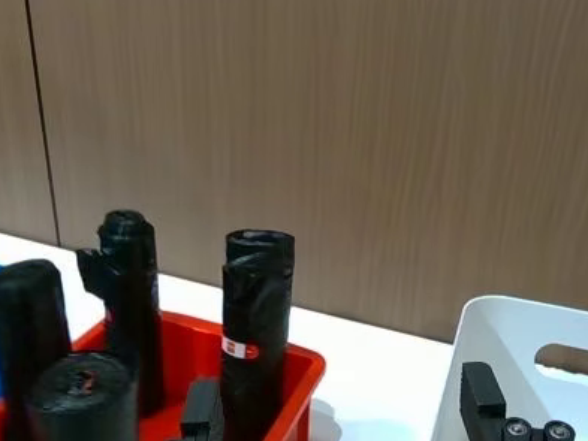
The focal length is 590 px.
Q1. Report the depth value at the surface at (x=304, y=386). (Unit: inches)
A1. 15.8 in

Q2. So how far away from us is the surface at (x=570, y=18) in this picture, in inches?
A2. 16.8 in

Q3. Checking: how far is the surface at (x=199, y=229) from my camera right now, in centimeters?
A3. 63.9 cm

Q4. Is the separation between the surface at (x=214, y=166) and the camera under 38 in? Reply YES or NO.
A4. YES

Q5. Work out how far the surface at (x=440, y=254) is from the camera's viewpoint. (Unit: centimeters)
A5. 54.2 cm

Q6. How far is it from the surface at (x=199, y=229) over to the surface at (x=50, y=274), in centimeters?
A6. 30.4 cm

